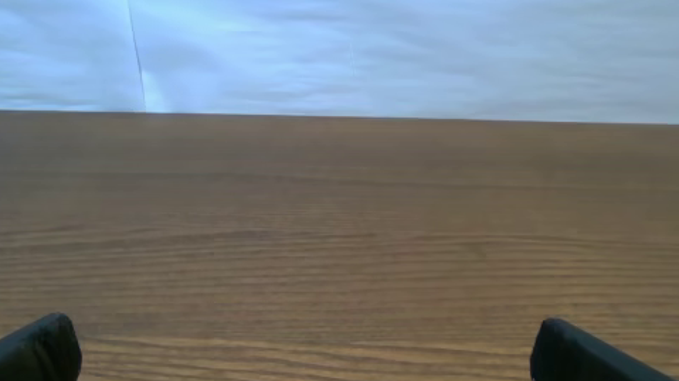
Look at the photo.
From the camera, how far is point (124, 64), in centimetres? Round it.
59 centimetres.

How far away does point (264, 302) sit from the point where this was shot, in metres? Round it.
I'd estimate 0.34 metres.

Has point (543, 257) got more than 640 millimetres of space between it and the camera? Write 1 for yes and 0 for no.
0

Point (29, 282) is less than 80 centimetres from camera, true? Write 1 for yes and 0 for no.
1

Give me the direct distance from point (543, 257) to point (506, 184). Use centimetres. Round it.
About 12 centimetres, straight-line.

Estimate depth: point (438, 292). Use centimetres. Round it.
36 centimetres or so.

